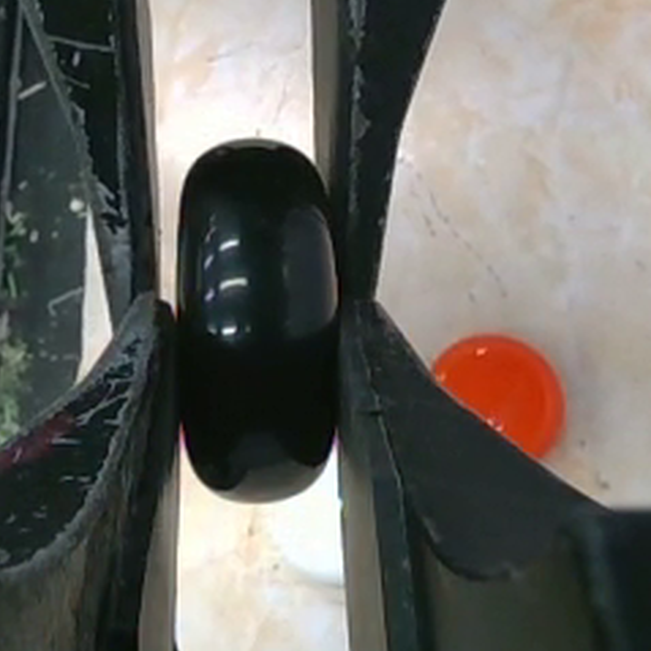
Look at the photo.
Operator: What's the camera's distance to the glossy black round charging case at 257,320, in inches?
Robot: ~5.0 inches
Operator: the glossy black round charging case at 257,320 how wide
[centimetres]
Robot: ~1.9 centimetres
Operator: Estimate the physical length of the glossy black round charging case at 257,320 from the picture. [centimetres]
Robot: ~4.7 centimetres
